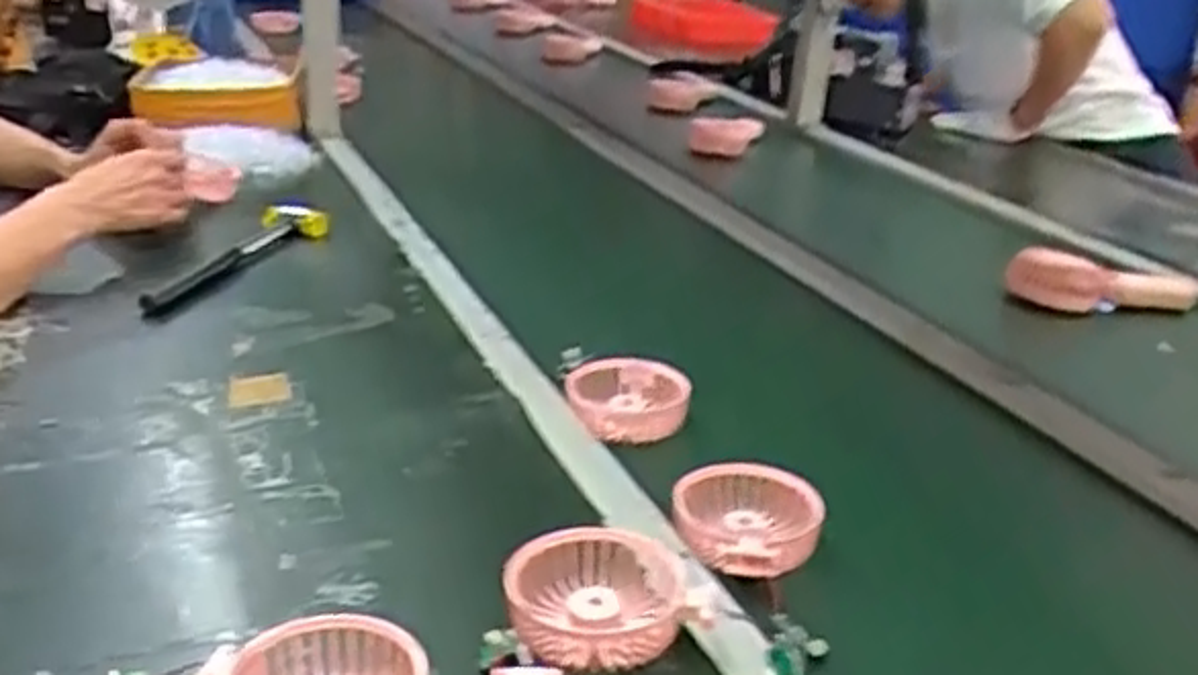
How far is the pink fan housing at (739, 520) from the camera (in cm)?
72.8
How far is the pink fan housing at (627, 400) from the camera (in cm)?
89.1
